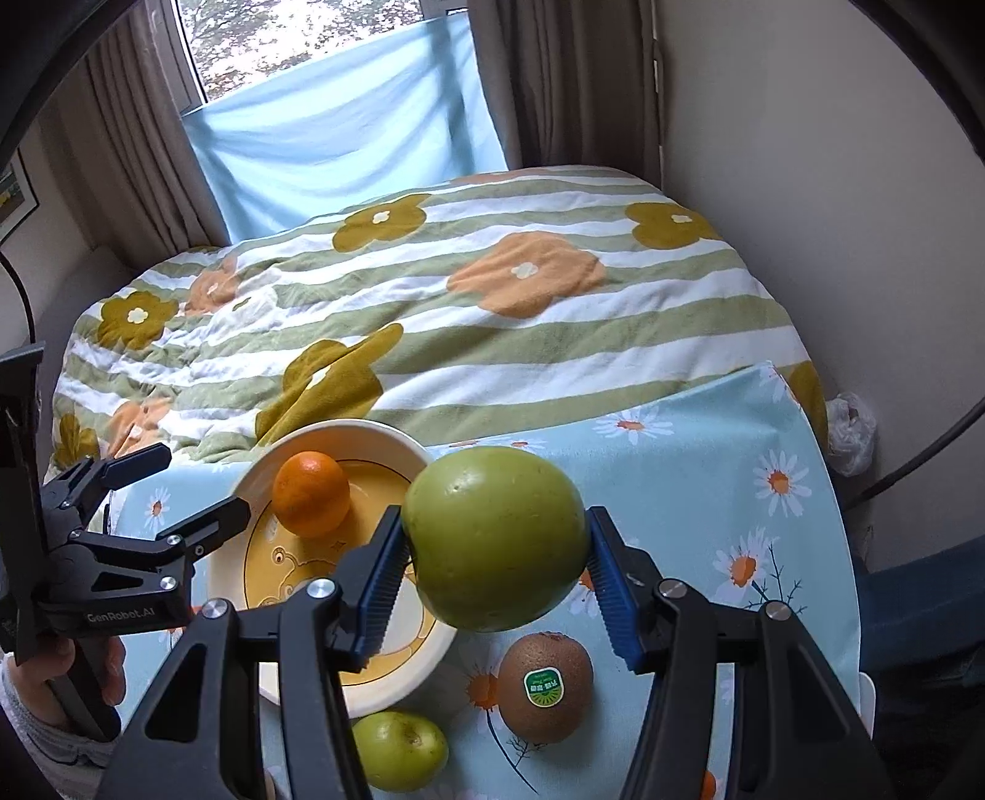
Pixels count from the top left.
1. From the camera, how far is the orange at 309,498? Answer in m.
0.210 meters.
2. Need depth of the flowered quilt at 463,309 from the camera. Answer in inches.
It's roughly 23.9 inches from the lens.
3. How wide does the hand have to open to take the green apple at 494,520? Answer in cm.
Approximately 4.9 centimeters.
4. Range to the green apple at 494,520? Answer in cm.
It's 9.2 centimeters away.
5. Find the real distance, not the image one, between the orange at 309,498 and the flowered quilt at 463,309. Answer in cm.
Around 46.3 centimeters, point to point.
